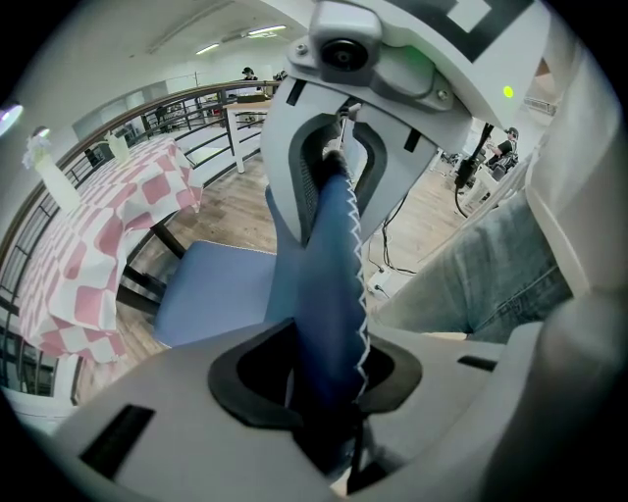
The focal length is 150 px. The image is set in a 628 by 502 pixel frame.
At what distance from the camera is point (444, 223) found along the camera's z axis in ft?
4.648

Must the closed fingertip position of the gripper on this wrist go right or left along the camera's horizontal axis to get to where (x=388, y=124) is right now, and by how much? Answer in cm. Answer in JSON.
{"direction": "right", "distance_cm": 3.1}

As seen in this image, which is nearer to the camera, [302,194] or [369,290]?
[302,194]

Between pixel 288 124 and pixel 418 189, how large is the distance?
2.405m

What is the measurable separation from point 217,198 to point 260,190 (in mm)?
432

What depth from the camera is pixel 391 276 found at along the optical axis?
968 millimetres

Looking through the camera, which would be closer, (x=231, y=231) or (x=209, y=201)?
(x=231, y=231)

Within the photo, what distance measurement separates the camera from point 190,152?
1083 mm

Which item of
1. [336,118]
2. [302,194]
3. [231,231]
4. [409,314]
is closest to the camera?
[336,118]

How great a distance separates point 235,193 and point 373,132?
60.67 inches

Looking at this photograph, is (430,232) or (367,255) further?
(430,232)

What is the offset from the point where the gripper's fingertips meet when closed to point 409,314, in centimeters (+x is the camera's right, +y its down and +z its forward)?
(22.4, 10.3, 18.5)

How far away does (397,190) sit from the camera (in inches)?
3.03

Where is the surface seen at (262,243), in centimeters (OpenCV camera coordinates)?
(-35.1, -3.5, 102.6)

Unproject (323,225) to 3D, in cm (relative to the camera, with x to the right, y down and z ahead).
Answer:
(0.7, -1.5, 9.0)

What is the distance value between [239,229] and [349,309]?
1.164 meters

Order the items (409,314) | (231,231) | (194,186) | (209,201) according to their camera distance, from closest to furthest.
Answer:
(409,314)
(194,186)
(231,231)
(209,201)

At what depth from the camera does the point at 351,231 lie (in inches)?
3.78

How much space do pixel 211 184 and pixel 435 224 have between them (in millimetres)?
2534

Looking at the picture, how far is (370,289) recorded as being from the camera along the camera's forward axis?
0.889 meters

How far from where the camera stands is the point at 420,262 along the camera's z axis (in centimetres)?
106.6

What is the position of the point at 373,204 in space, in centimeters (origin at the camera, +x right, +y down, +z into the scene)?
(3.8, -2.7, 8.6)

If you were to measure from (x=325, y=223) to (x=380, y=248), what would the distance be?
1.145 meters

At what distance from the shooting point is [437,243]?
47.78 inches

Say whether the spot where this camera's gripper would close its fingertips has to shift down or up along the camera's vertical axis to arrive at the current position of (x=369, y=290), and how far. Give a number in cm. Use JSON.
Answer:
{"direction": "down", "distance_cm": 22.0}

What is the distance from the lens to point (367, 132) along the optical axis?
0.063m

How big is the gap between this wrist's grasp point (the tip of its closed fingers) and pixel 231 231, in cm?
114.5
